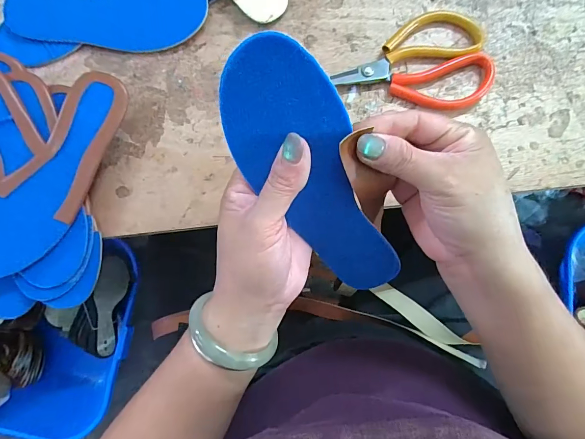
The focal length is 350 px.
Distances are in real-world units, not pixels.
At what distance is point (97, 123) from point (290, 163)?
24.7 centimetres

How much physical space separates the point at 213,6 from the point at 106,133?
0.182 metres

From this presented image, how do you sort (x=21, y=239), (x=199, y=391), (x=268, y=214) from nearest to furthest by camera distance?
(x=268, y=214)
(x=199, y=391)
(x=21, y=239)

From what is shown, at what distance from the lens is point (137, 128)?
371 millimetres

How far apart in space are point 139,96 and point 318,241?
261 millimetres

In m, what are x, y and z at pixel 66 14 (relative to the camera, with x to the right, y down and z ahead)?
(-0.243, -0.221, 0.385)

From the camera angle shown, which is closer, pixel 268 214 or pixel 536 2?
pixel 268 214

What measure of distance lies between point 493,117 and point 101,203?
0.408 meters

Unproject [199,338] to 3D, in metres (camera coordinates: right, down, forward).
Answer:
(-0.065, 0.084, 0.247)

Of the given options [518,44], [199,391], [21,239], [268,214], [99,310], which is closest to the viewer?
[268,214]

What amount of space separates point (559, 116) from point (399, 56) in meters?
0.170

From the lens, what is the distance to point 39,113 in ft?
1.136

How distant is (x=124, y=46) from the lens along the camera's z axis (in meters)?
0.387

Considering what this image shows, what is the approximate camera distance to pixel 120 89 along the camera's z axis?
0.352 meters

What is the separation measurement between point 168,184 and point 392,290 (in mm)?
308

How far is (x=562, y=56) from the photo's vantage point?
0.349m

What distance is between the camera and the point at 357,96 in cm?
36.0

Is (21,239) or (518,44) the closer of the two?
(21,239)

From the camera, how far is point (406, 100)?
351mm

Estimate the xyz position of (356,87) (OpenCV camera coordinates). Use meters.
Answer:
(0.067, -0.137, 0.359)

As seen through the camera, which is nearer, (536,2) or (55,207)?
(55,207)

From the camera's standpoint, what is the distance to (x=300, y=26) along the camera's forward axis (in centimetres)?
37.8

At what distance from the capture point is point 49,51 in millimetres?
389
